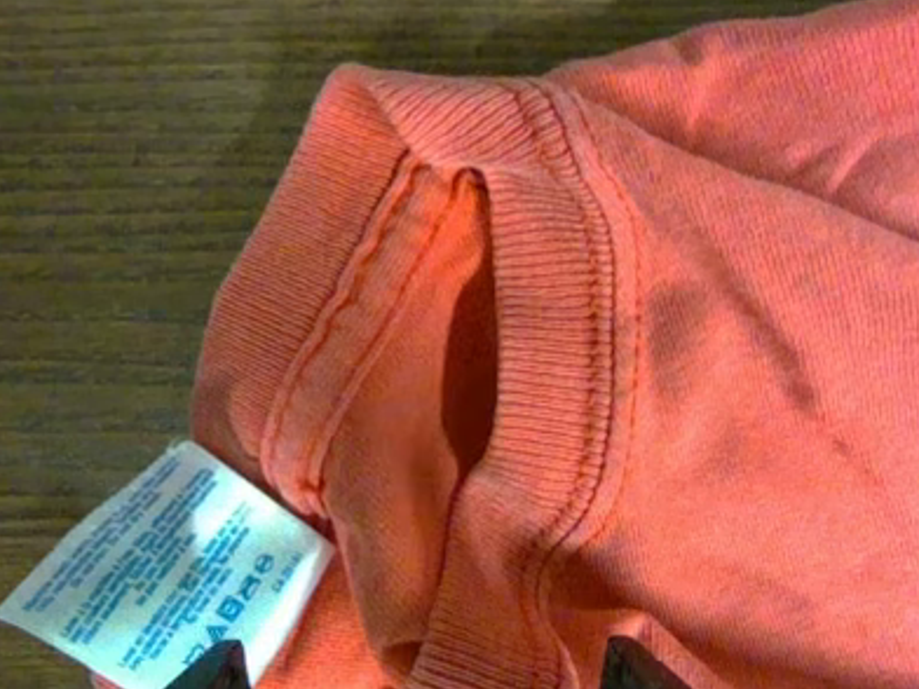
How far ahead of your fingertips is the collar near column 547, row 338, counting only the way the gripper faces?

37 mm.

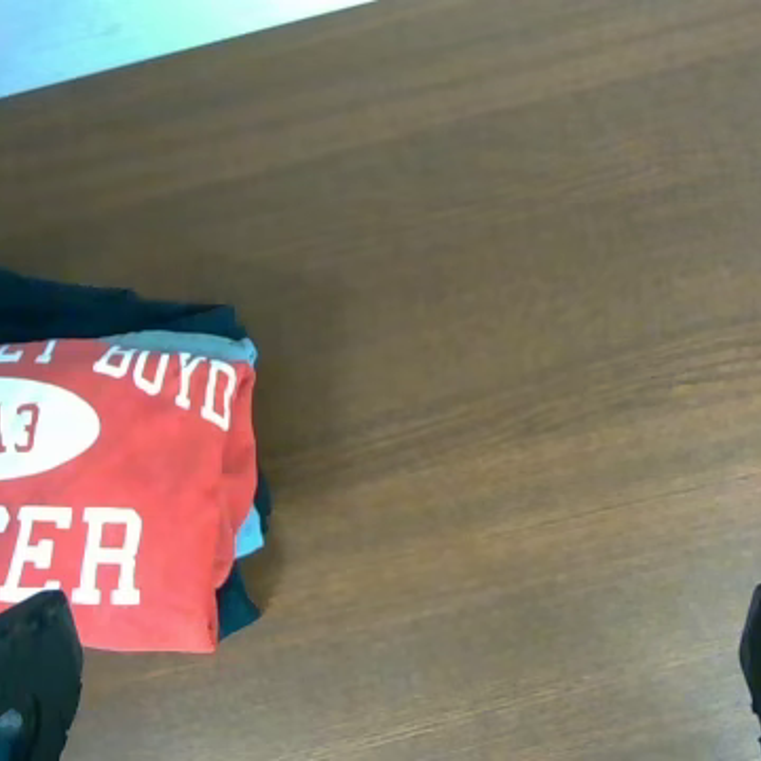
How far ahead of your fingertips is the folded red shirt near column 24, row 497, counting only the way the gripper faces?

242 mm.

